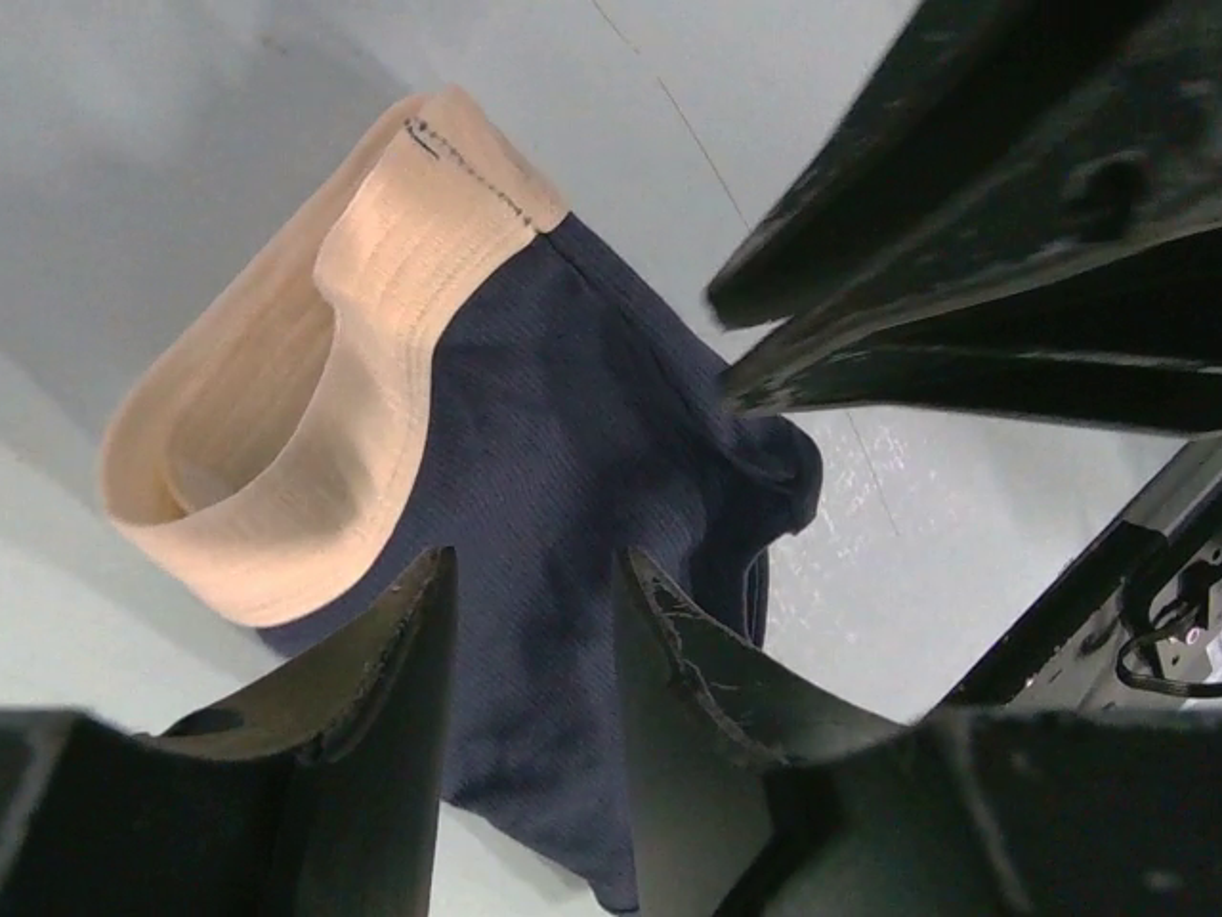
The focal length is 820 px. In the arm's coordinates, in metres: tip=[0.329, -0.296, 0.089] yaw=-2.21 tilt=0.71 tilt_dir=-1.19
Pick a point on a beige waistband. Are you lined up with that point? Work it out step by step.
Beige waistband: at (430, 228)
Going straight down, the gripper lands at: (430, 473)
Gap right in the picture: about -0.001 m
Gap up in the picture: about 0.059 m
Picture right, in the arm's axes = (cos(yaw), sin(yaw)) = (cos(-2.21), sin(-2.21)) = (-0.597, -0.803)
Picture up, in the arm's axes = (-sin(yaw), cos(yaw)) = (0.803, -0.597)
Move = gap right * picture right + gap up * picture up = -0.001 * (-0.597, -0.803) + 0.059 * (0.803, -0.597) = (0.048, -0.034) m
New position = tip + move = (0.329, -0.296) + (0.048, -0.034) = (0.377, -0.330) m
Length of the move = sqrt(0.048^2 + (-0.034)^2) = 0.059 m
Lined up (within 0.02 m)? 0.059 >= 0.02, so no
